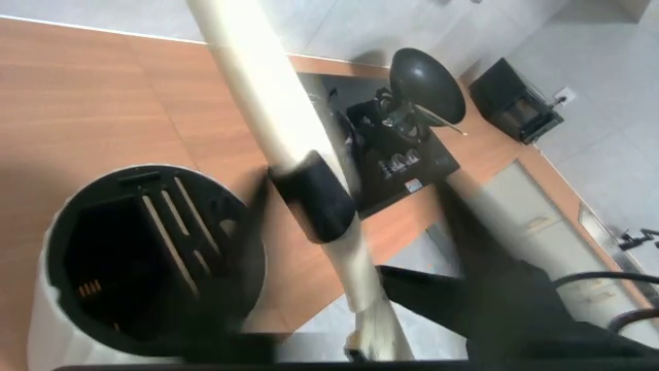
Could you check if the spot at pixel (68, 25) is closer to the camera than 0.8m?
yes
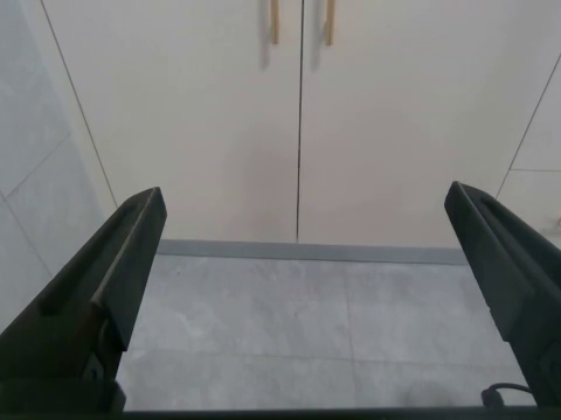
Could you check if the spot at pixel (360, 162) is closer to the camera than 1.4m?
yes
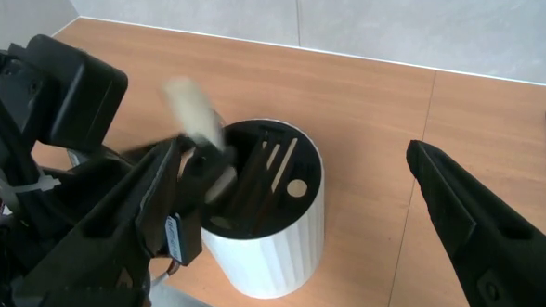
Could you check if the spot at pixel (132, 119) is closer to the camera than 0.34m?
no
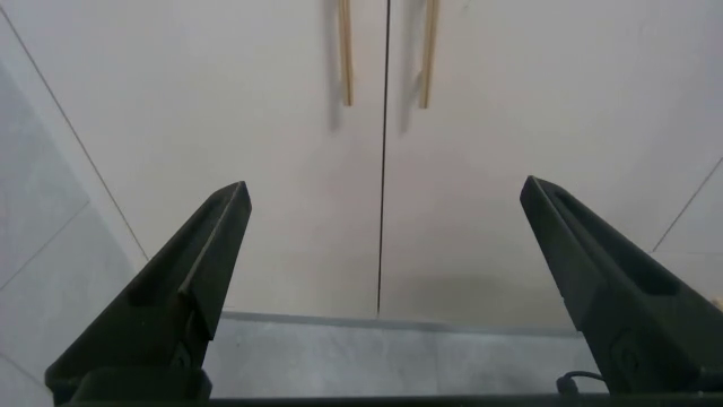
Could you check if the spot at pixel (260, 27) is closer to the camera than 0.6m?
yes
